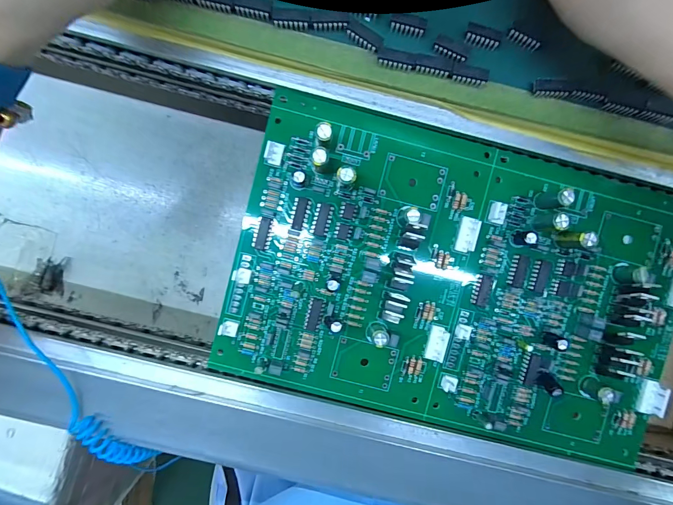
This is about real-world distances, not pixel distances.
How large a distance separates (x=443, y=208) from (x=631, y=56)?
9.9 cm

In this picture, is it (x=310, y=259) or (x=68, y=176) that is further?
(x=68, y=176)

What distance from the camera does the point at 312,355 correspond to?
19.7 centimetres

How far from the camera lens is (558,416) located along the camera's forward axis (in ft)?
0.66

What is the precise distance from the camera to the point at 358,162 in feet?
0.63

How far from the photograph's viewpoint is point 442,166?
193 mm

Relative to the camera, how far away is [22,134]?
286 millimetres

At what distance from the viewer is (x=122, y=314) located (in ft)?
0.98

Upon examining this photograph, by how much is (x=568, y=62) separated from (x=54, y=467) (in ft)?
2.20

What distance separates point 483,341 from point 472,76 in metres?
0.14

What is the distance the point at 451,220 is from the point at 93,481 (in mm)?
674

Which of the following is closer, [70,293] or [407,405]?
[407,405]

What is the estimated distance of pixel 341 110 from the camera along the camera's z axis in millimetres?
193

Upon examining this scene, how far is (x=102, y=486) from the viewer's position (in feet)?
1.85

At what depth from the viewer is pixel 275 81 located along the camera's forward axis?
185 mm

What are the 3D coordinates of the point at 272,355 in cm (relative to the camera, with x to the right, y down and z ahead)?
(-3.7, 6.0, 19.6)

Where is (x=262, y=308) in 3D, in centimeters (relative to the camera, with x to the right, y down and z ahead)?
(-4.3, 3.3, 19.5)

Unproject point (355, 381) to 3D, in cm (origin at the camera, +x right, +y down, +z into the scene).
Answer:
(1.1, 7.6, 19.8)

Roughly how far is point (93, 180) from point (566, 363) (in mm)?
380

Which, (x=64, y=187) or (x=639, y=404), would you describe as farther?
(x=64, y=187)

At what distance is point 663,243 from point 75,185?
1.416 feet
